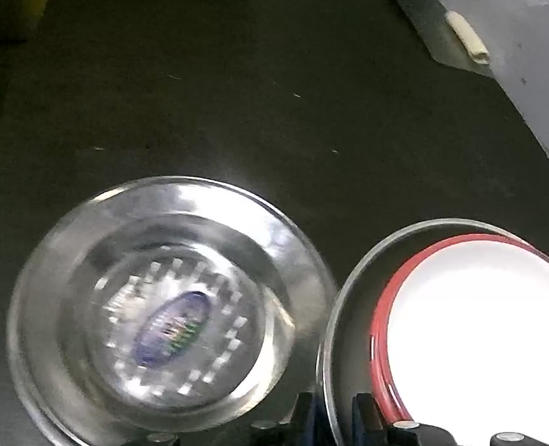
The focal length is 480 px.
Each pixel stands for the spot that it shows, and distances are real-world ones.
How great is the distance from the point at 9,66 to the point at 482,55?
1.604 m

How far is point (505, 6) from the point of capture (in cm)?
46.1

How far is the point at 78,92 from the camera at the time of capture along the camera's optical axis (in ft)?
1.184

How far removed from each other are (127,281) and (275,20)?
0.332m

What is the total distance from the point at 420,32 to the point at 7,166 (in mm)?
442

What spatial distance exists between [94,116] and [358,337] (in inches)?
11.14

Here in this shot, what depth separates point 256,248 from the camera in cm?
26.5

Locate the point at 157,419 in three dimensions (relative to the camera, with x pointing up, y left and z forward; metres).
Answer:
(-0.091, 0.058, 0.210)

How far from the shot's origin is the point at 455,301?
158 mm

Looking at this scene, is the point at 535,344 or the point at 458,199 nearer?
the point at 535,344

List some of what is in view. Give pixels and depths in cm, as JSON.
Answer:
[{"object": "red-rimmed white bowl", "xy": [496, 341], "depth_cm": 15.1}, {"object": "steel bowl", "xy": [170, 316], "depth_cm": 24.9}, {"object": "steel plate", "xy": [350, 360], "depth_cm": 15.1}]

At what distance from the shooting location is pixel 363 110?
1.310 ft

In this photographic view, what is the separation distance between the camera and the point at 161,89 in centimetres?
37.4

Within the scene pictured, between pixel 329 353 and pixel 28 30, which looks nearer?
pixel 329 353

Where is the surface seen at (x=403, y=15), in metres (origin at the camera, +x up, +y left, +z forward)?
(0.258, -0.147, 0.531)

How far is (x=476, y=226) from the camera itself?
0.580 feet

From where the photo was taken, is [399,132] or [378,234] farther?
[399,132]

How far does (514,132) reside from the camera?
1.407 ft
